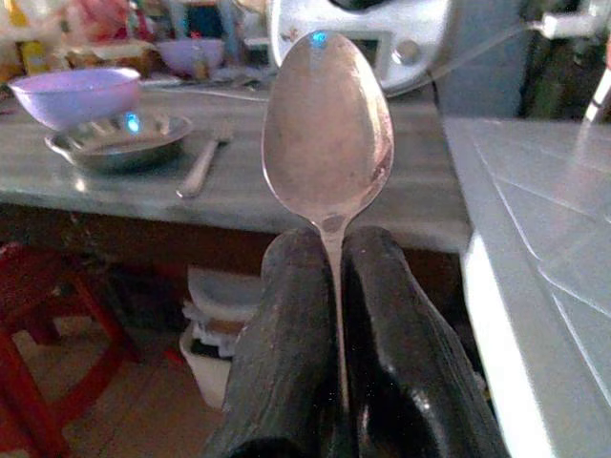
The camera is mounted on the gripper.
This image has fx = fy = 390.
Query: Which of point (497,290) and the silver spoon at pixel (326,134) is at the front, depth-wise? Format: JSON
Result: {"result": "silver spoon at pixel (326,134)"}
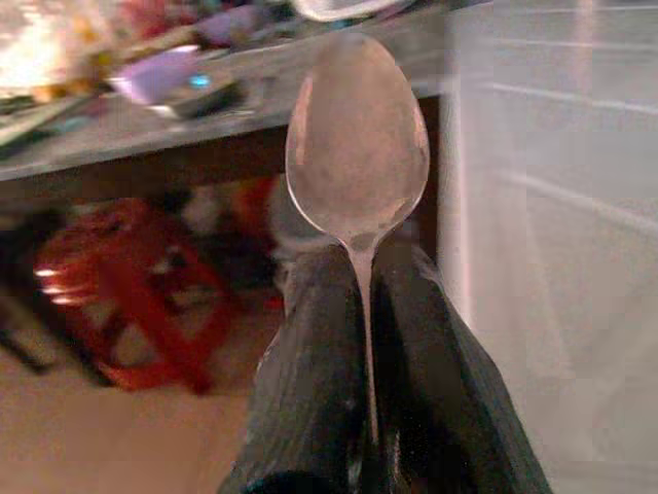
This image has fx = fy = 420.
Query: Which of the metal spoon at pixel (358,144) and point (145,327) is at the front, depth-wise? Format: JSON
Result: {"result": "metal spoon at pixel (358,144)"}
